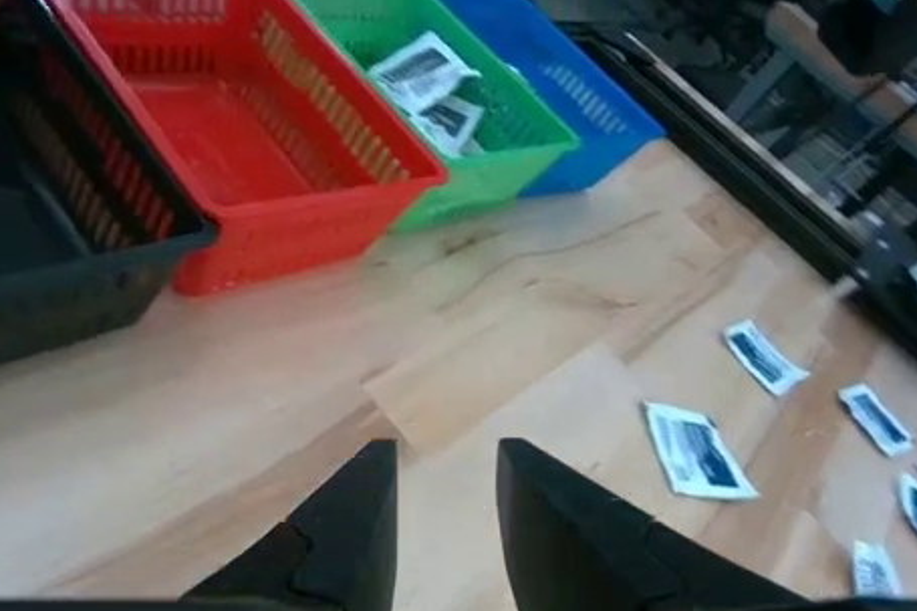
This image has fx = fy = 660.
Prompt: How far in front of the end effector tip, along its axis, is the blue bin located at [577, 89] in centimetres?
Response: 38.3 centimeters

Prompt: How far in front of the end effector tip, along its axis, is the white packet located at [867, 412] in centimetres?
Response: 28.8 centimeters

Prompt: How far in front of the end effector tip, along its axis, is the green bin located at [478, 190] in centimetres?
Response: 23.4 centimeters

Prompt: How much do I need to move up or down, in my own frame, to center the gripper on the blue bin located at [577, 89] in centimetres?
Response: up: 7.7 centimeters

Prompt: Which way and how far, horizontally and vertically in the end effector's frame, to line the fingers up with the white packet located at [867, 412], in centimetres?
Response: right: 29.9 centimeters, down: 12.1 centimeters

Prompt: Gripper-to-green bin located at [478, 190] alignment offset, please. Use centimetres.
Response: right: 3.2 centimeters, up: 2.4 centimeters

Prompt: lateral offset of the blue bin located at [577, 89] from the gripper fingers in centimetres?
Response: right: 11.5 centimeters

